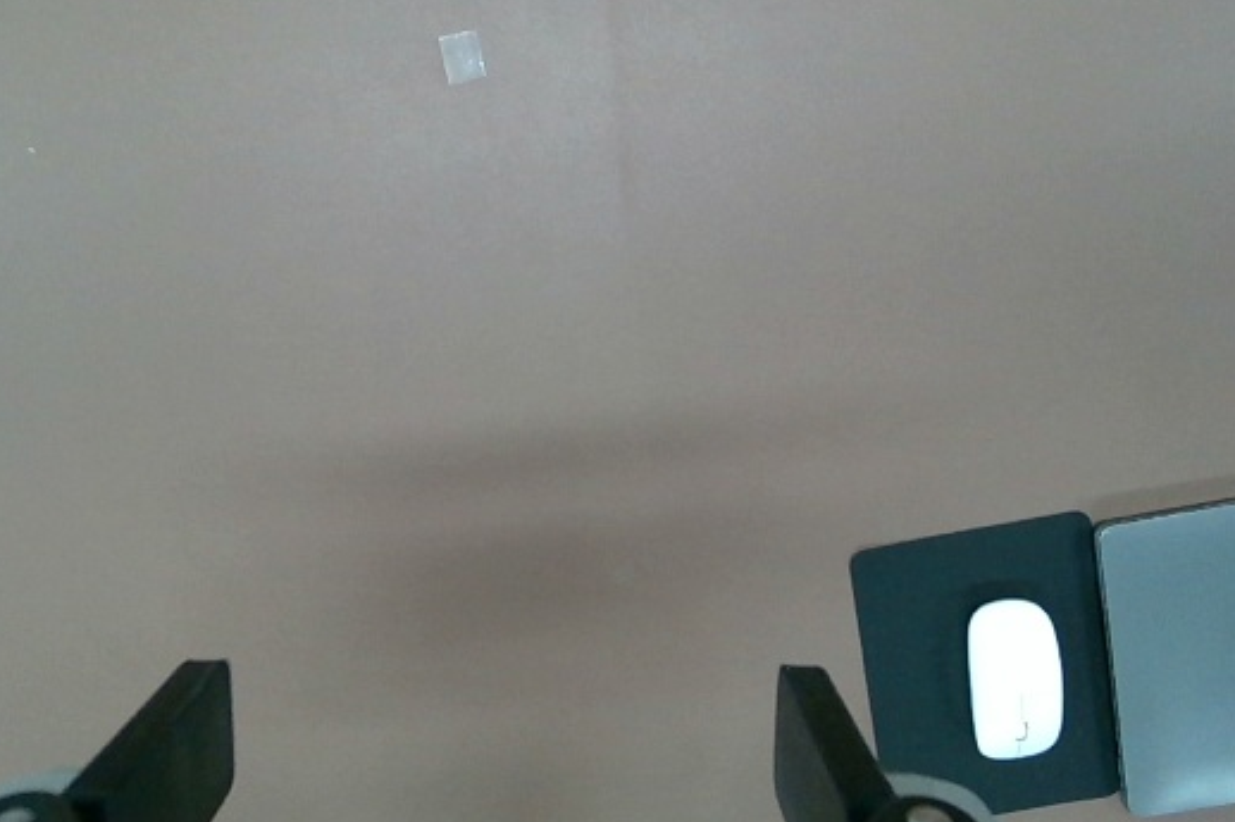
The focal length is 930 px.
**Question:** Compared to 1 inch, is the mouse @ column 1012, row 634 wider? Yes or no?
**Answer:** yes

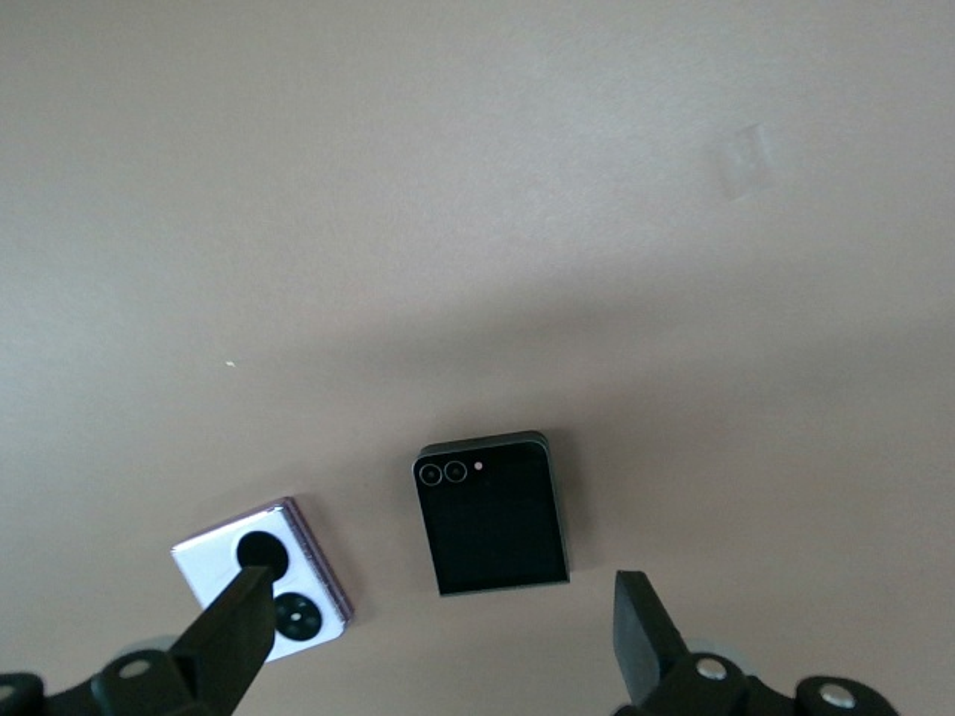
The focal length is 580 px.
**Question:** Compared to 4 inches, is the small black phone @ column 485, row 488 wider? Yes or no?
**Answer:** no

